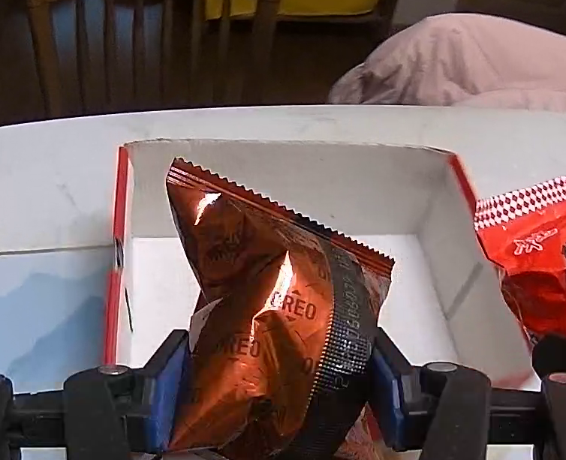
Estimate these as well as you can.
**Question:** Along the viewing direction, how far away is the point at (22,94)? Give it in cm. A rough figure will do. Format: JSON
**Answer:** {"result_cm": 177}

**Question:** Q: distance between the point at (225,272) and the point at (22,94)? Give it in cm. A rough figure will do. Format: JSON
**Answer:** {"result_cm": 191}

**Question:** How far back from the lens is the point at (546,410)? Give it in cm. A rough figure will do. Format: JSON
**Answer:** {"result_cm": 9}

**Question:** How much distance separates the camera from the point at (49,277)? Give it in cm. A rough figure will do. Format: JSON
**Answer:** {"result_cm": 46}

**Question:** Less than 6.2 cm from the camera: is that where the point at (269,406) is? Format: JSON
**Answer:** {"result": false}

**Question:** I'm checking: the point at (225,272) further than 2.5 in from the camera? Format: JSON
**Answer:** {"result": true}

